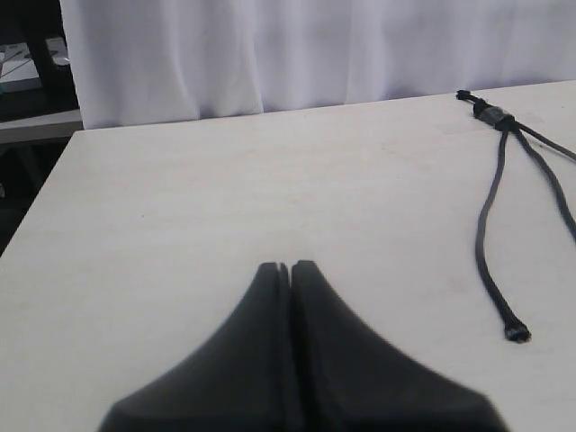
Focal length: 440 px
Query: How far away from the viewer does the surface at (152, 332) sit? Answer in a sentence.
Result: The camera is separated from the surface at (152, 332) by 34.4cm.
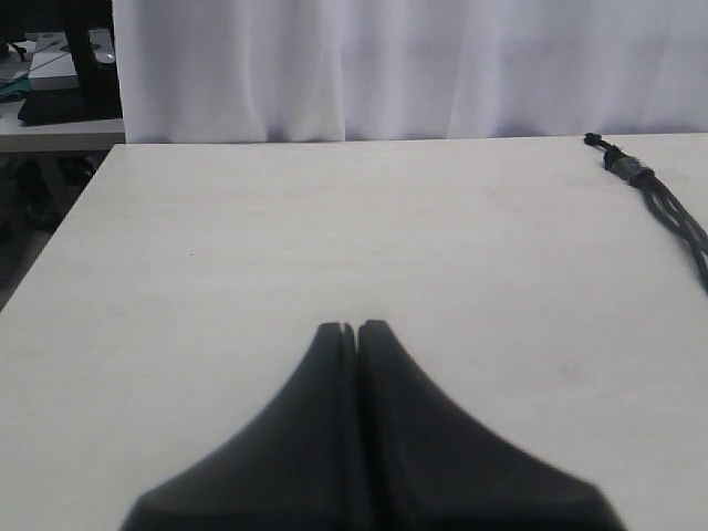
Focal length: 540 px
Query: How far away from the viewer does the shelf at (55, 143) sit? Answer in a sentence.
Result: The camera is separated from the shelf at (55, 143) by 70.5cm.
